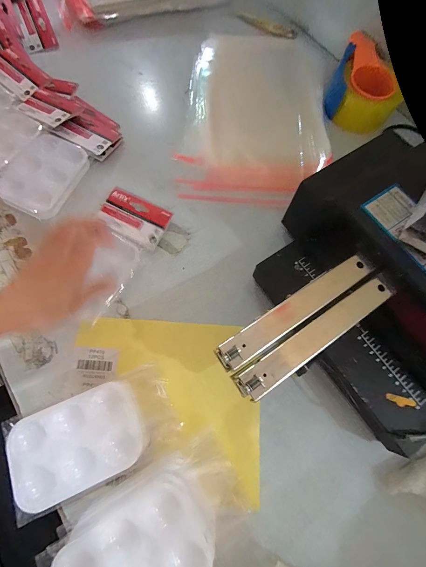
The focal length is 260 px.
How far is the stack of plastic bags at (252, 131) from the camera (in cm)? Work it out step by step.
Endpoints: (252, 35), (252, 204)
True span ~ 30.5 cm
Span in pixels = 204 - 35 = 169 px
Depth = focal length * true span / span in pixels = 260 * 30.5 / 169 = 46.9 cm
